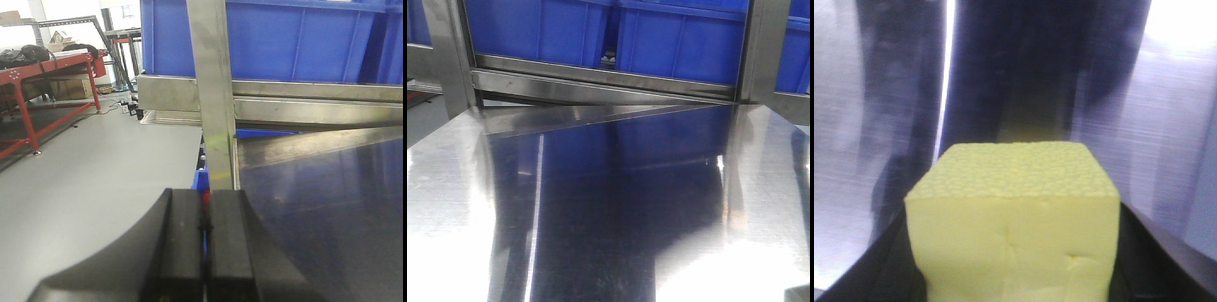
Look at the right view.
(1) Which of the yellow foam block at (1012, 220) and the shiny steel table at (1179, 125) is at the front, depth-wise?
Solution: The yellow foam block
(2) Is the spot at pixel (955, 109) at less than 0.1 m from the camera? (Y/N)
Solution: N
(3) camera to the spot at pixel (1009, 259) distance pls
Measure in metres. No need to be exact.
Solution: 0.08 m
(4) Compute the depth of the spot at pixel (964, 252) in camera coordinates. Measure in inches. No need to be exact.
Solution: 3 in
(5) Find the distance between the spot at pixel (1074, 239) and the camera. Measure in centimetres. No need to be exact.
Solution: 8 cm
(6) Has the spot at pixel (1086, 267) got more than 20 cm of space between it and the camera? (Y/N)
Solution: N
